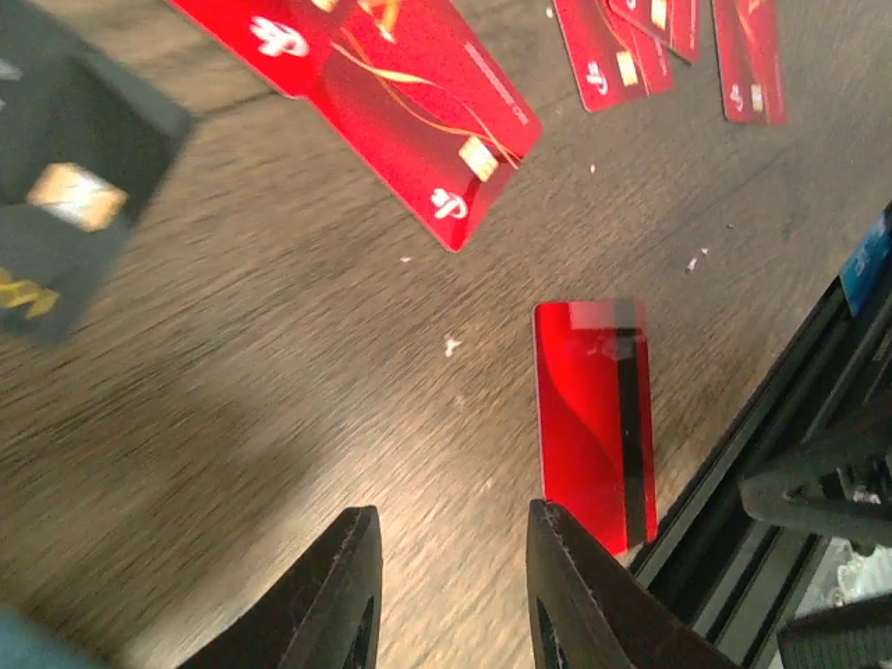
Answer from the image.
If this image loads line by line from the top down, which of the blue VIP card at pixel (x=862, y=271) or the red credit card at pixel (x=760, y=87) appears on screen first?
The red credit card.
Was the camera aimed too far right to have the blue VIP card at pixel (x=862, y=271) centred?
No.
